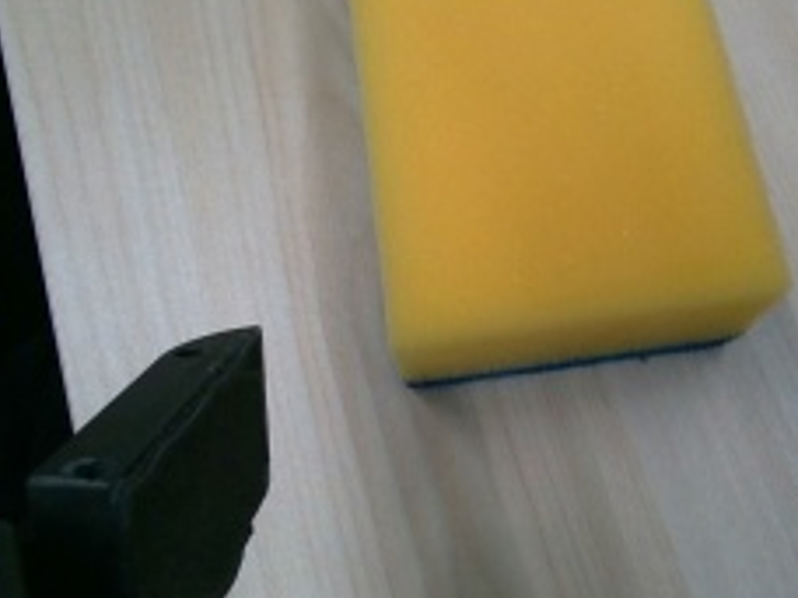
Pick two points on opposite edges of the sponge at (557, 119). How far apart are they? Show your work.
Actual size ≈ 6.7 cm
Edge pixels: (370, 141), (735, 100)
Size in the image = √((735 - 370)² + (141 - 100)²) = 367 px
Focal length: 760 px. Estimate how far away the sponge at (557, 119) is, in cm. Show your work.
Distance = focal length × actual size / size in the image = 760 × 6.7 / 367 = 13.9 cm
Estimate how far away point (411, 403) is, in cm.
15.6
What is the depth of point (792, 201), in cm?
16.9
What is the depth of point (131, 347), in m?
0.160
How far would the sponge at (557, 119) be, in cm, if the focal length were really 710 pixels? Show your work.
Distance = focal length × actual size / size in the image = 710 × 6.7 / 367 = 13.0 cm
